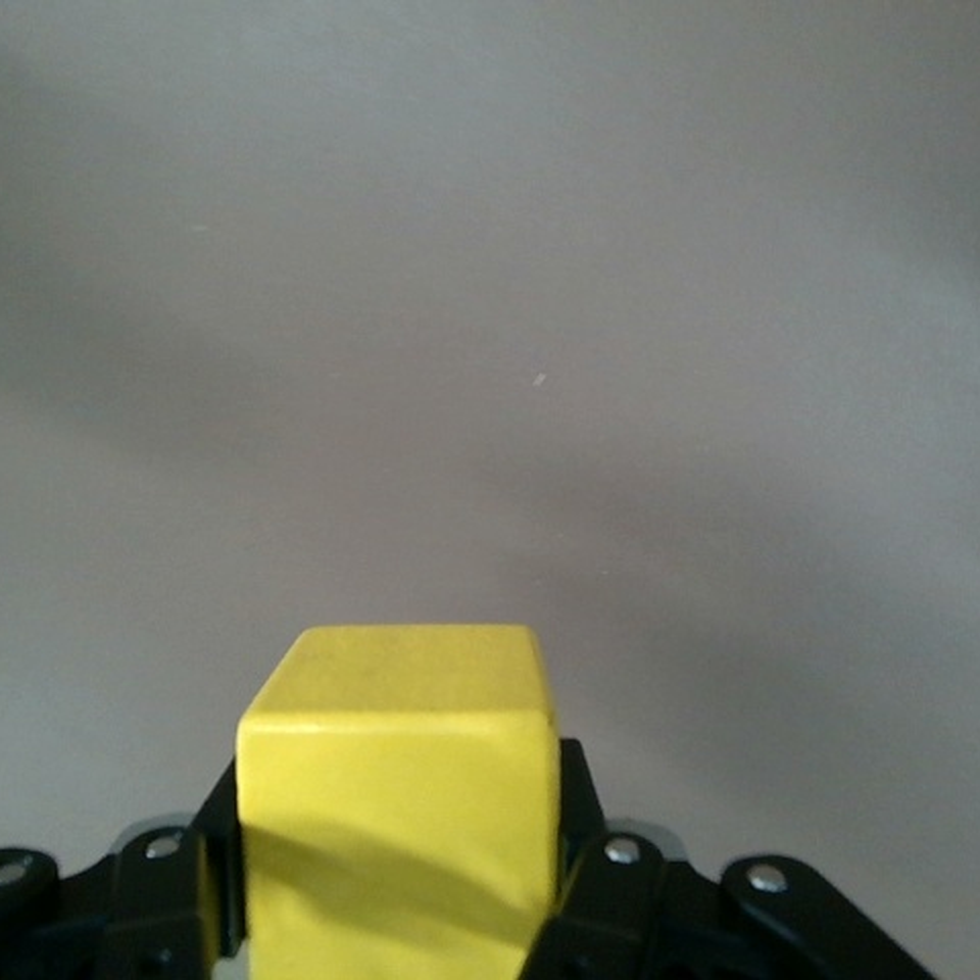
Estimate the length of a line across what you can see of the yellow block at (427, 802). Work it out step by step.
True size ≈ 5.0 cm
Opposite edges: (239, 802), (558, 802)
Size in pixels = 558 - 239 = 319 px
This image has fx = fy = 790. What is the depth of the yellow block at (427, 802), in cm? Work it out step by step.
Depth = focal length · true size / size in pixels = 790 · 5.0 / 319 = 12.4 cm
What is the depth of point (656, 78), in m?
0.33
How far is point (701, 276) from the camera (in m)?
0.35
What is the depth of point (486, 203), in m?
0.35
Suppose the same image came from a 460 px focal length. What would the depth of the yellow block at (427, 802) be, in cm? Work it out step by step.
Depth = focal length · true size / size in pixels = 460 · 5.0 / 319 = 7.2 cm
